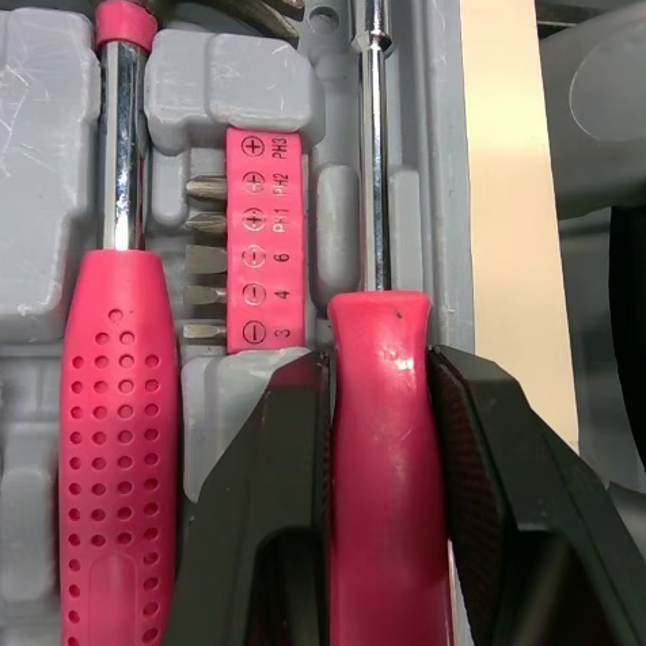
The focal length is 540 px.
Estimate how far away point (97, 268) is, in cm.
10.9
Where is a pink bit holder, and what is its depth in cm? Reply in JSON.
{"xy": [253, 232], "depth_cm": 11.4}
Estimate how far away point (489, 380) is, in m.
0.078
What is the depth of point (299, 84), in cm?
12.0
